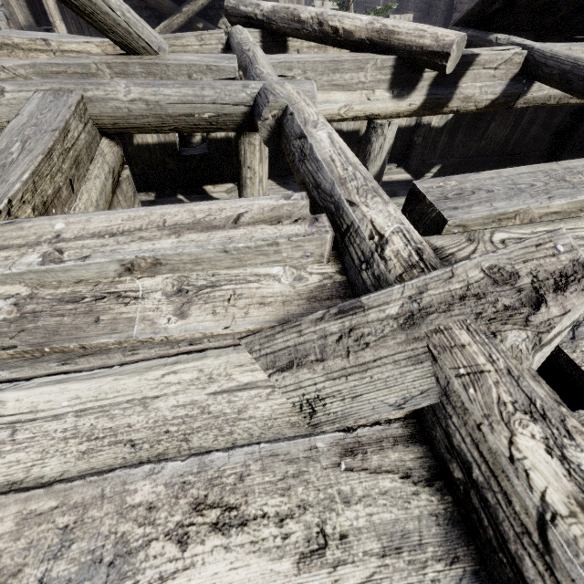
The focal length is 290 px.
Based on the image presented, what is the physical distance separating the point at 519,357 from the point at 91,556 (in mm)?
1236

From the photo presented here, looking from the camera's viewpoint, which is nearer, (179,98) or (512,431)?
(512,431)

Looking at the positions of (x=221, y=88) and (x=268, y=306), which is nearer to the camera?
(x=268, y=306)

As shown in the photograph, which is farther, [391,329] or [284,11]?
[284,11]

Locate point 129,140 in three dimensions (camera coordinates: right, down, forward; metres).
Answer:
(-3.72, -3.45, 6.67)

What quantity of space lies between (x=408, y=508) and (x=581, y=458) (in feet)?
1.36

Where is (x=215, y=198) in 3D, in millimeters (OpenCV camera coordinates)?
(-1921, -2359, 7363)

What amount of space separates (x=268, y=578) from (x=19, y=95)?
12.6ft

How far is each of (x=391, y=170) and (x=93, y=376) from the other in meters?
8.63

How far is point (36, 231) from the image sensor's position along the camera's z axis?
53.9 inches

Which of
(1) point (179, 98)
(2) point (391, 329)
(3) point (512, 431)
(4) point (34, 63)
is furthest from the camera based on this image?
(4) point (34, 63)

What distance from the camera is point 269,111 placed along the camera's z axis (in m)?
2.54

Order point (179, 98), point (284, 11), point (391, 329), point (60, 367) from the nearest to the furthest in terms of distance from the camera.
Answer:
1. point (391, 329)
2. point (60, 367)
3. point (179, 98)
4. point (284, 11)

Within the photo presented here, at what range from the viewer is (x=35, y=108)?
235cm

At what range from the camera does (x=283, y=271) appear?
1358 mm

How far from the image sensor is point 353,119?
4.91 meters

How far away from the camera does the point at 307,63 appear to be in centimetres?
415

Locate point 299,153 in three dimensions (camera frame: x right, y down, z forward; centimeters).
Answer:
(5, -97, 206)

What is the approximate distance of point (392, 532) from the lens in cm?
74

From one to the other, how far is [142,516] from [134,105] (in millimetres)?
3244

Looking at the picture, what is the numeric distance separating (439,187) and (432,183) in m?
0.05

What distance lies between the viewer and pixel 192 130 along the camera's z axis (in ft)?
9.83

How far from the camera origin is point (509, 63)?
471cm
